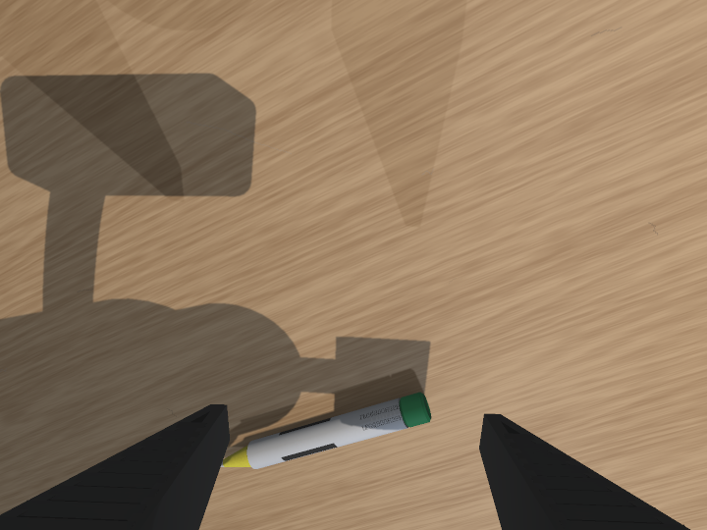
Where along the depth axis is pixel (600, 415), counting from the camera? (in mm) Leave out the unit.
=> 167
Does the marker at (333, 432) or pixel (335, 522) sit farther from the camera?
=> pixel (335, 522)
Report the depth value at pixel (63, 145). (in mm) Leave out the unit.
=> 148
Let me know the depth of pixel (421, 291). (in mm) Leave out the unit.
=> 155
How far from the camera would you say pixel (573, 123) is? (in mm) Leave out the unit.
=> 131
